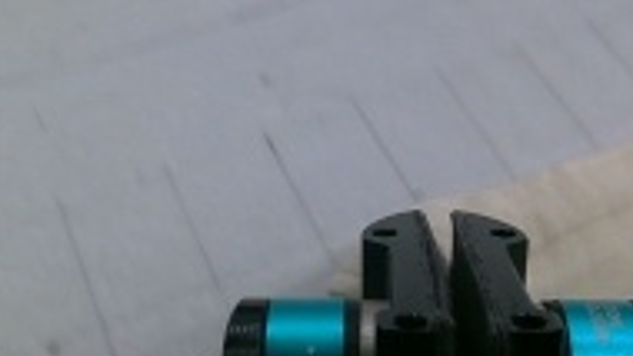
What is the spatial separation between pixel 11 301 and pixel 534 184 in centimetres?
9.5

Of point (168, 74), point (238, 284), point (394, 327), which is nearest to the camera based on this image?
point (394, 327)

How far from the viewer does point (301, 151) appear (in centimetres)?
14.0

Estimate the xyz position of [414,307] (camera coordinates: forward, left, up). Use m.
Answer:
(0.080, -0.011, -0.015)

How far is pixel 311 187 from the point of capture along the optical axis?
13.5cm

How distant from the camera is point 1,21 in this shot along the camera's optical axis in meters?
0.16

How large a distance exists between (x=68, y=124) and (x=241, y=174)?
35mm

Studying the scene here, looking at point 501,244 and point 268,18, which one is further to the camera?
point 268,18

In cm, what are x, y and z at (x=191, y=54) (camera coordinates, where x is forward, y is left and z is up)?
(15.3, 2.5, 2.5)

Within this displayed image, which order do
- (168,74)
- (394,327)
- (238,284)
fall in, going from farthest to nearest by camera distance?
(168,74) > (238,284) > (394,327)

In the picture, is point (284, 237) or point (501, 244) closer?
point (501, 244)

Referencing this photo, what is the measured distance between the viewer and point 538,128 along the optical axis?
0.476 feet

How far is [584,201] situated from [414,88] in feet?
0.14

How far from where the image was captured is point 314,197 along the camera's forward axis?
0.13 m

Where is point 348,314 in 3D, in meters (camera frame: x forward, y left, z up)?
(0.082, -0.004, -0.016)

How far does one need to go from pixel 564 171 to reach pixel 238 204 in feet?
0.21

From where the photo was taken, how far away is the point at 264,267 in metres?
0.12

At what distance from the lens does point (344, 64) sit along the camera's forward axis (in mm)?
153

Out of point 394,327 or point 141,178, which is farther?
point 141,178

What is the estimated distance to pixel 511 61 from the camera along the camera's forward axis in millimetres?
155

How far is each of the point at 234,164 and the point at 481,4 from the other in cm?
6.9

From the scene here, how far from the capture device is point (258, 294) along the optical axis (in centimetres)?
12.2
